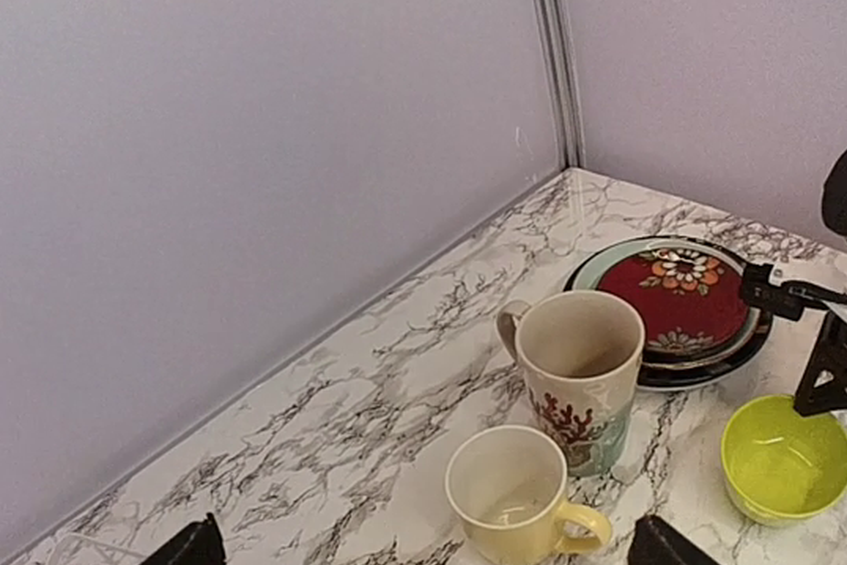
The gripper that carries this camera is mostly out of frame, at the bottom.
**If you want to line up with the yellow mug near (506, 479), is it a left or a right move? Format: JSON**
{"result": "right"}

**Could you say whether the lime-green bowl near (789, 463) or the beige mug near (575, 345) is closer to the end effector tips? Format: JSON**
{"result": "beige mug"}

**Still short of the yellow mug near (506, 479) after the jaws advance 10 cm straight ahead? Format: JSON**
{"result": true}

